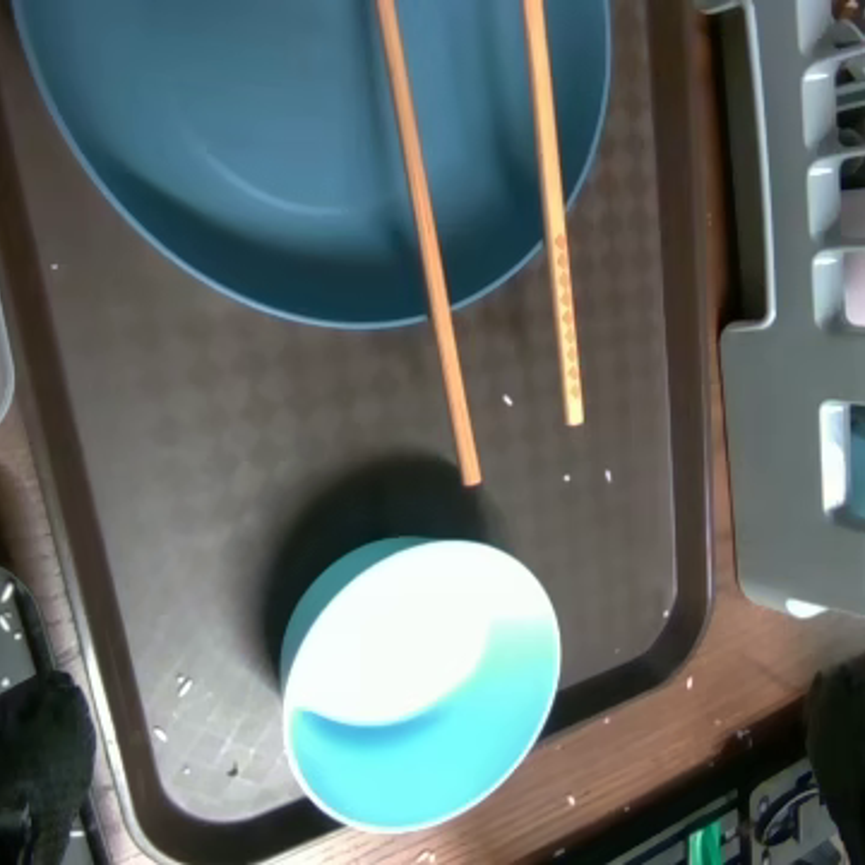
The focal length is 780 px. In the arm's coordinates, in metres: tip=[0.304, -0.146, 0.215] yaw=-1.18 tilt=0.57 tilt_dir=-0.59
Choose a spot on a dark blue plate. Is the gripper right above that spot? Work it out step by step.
Dark blue plate: at (215, 97)
Spot straight below the gripper: (157, 443)
Offset right in the image ≈ 0.023 m
Offset up in the image ≈ 0.124 m
Image right, in the arm's axes = (cos(yaw), sin(yaw)) = (cos(-1.18), sin(-1.18)) = (0.381, -0.925)
Image up, in the arm's axes = (-sin(yaw), cos(yaw)) = (0.925, 0.381)
Move = offset right · image right + offset up · image up = 0.023 · (0.381, -0.925) + 0.124 · (0.925, 0.381) = (0.123, 0.026) m
New position = tip + move = (0.304, -0.146) + (0.123, 0.026) = (0.427, -0.120) m
Distance to move = √(0.123² + 0.026²) = 0.126 m
Lined up (within 0.02 m)? 0.126 ≥ 0.02, so no
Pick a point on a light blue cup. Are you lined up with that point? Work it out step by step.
Light blue cup: at (424, 628)
Spot straight below the gripper: (157, 443)
Offset right in the image ≈ 0.108 m
Offset up in the image ≈ -0.089 m
Image right, in the arm's axes = (cos(yaw), sin(yaw)) = (cos(-1.18), sin(-1.18)) = (0.381, -0.925)
Image up, in the arm's axes = (-sin(yaw), cos(yaw)) = (0.925, 0.381)
Move = offset right · image right + offset up · image up = 0.108 · (0.381, -0.925) + (-0.089) · (0.925, 0.381) = (-0.041, -0.134) m
New position = tip + move = (0.304, -0.146) + (-0.041, -0.134) = (0.263, -0.280) m
Distance to move = √((-0.041)² + (-0.134)²) = 0.140 m
Lined up (within 0.02 m)? 0.140 ≥ 0.02, so no
